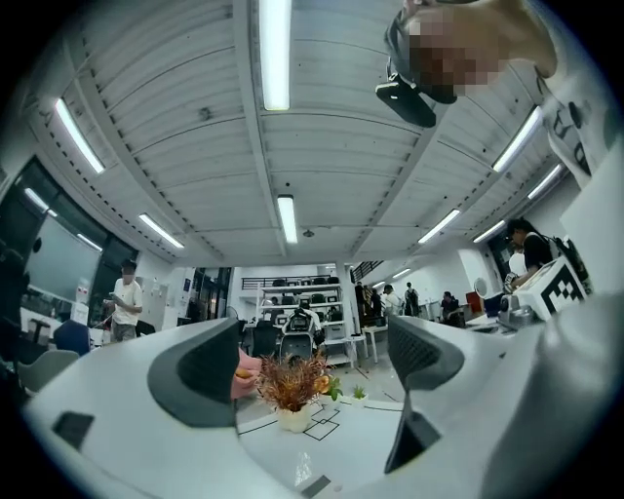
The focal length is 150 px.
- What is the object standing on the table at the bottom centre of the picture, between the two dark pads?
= A dried plant in a white pot
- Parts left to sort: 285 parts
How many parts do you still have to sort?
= I still have 285 parts left to sort.
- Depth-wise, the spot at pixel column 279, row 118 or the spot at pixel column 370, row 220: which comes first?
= spot at pixel column 279, row 118
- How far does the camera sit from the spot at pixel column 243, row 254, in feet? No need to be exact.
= 13
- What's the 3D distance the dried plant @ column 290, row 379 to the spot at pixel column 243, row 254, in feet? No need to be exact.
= 13
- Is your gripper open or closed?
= My gripper is open.
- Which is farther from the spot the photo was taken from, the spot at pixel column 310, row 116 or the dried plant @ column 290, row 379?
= spot at pixel column 310, row 116
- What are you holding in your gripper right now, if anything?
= I'm not holding anything.
